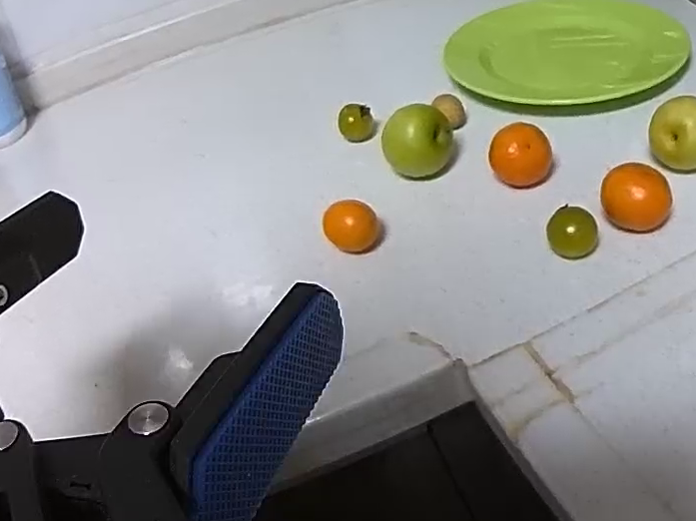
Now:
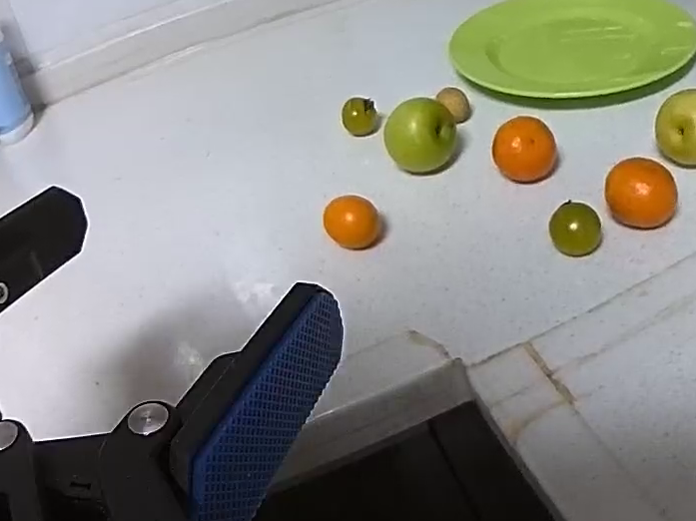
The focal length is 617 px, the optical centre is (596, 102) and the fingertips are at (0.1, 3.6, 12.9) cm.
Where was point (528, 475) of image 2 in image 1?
[529, 472]
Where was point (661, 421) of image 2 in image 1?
[661, 416]
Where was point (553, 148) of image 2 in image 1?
[549, 153]
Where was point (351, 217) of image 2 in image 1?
[351, 220]
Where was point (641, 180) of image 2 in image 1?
[636, 184]
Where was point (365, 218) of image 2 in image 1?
[364, 221]
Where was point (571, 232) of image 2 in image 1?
[568, 235]
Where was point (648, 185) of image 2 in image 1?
[643, 189]
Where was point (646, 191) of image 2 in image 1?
[641, 194]
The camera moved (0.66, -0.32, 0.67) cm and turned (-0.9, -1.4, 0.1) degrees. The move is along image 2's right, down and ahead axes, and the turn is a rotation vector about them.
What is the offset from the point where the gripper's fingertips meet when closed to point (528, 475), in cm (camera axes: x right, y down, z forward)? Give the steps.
Same point in image 1: (529, 472)
Lens distortion: too large to triangulate
Estimated depth: about 22.5 cm
Right of the camera: about -2.8 cm
Down from the camera: about 15.8 cm
Offset = (right, down, depth) - fingertips = (-2.8, 15.8, 22.5) - (0.1, 3.6, 12.9) = (-2.9, 12.2, 9.6) cm
Between the fingers? no
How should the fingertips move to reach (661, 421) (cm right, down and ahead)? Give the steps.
Same point in image 1: (661, 416)
Lens distortion: large, but it mostly cancels out here
Corrected for the turn = (661, 416) rotated by (0.9, 1.4, -0.1) degrees = (676, 405)
Shift in y = 405 - 421 = -16 px
Pixels from centre = 405 - 102 = 303 px
Depth = (focal length * move down - pixels from centre * move ahead) / shift = (617 * (-0.32) - 303 * 0.67) / (-16) = (-197.44 - 203.01) / (-16) = -400.45 / (-16) = 25.0 cm
Right of the camera: about 2.9 cm
Down from the camera: about 14.4 cm
Offset = (right, down, depth) - fingertips = (2.9, 14.4, 25.0) - (0.1, 3.6, 12.9) = (2.8, 10.8, 12.1) cm
Between the fingers? no
